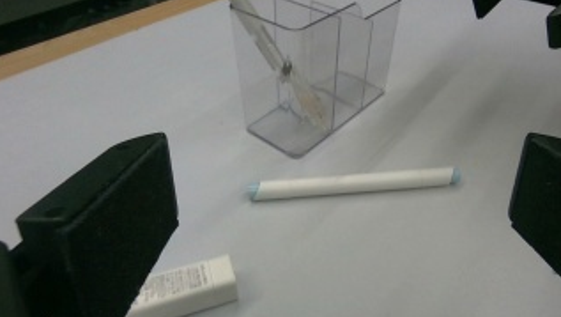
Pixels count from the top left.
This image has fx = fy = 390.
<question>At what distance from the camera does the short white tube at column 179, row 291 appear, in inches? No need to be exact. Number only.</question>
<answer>8</answer>
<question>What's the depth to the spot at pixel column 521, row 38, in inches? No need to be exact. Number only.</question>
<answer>17</answer>
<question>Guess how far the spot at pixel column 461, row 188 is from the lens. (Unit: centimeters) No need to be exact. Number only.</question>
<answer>26</answer>
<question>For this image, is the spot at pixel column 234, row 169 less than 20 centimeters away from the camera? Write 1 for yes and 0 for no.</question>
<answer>0</answer>
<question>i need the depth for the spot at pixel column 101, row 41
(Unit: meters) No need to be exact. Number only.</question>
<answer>0.49</answer>
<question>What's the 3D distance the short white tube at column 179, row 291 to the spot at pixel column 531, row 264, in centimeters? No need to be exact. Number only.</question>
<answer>20</answer>
